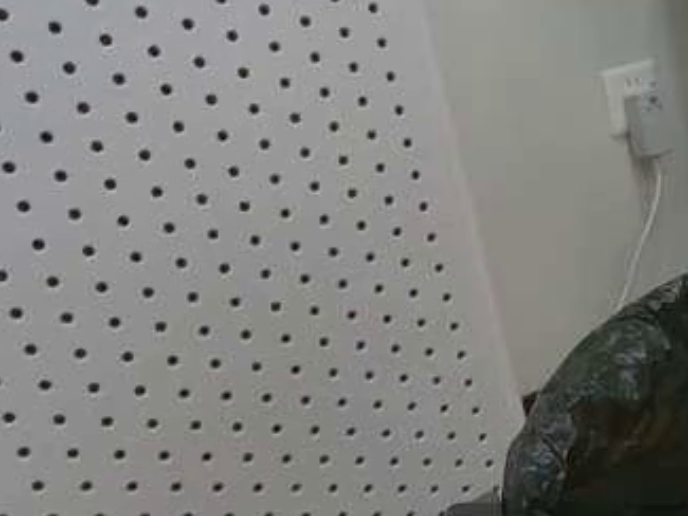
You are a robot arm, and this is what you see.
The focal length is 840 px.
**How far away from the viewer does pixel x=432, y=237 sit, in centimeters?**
about 42.3 cm

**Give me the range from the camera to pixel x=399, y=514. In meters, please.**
about 0.421 m

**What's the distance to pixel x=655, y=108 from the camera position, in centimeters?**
about 103.7 cm

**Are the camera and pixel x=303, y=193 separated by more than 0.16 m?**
yes

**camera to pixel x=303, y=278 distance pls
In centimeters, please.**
about 40.1 cm

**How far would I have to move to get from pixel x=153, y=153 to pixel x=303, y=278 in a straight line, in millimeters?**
about 86 mm

